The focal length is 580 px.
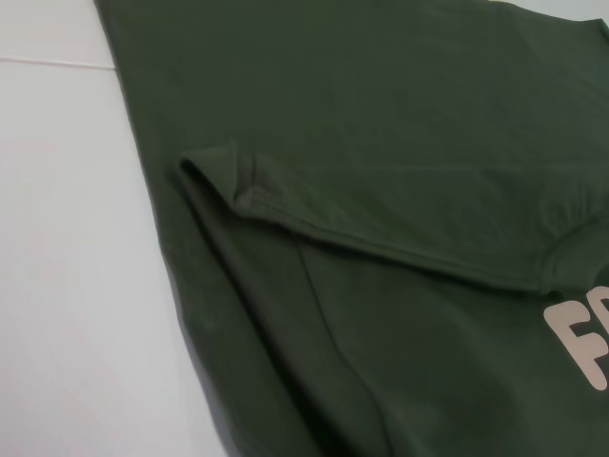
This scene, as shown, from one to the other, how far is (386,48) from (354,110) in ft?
0.28

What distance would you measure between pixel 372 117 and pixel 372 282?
0.13 metres

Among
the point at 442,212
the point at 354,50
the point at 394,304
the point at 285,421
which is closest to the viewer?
the point at 285,421

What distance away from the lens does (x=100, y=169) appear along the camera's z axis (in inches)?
10.13

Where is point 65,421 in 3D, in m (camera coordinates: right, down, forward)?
(-0.075, 0.062, 0.190)

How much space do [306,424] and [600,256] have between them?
21.9cm

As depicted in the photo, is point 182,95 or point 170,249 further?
point 182,95

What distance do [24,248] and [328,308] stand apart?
121 millimetres

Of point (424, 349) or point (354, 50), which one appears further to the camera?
point (354, 50)

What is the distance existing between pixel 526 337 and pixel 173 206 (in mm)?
176

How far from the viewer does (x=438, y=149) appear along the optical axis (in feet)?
1.14

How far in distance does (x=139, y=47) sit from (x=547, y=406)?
0.874 ft

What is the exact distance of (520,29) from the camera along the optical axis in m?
0.51

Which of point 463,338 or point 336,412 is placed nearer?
point 336,412

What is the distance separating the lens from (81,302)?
217 millimetres

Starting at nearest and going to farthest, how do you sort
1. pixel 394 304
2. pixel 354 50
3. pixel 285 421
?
pixel 285 421, pixel 394 304, pixel 354 50

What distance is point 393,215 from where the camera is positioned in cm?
29.4

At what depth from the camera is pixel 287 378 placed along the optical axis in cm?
22.0

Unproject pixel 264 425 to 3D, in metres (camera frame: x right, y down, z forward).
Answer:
(-0.012, 0.069, 0.207)

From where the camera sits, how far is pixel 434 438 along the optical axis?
0.23 meters

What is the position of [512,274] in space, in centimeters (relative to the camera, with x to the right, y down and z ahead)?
(11.0, 2.2, 29.9)

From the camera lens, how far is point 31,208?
0.764 ft

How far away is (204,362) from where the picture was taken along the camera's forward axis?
0.706 ft
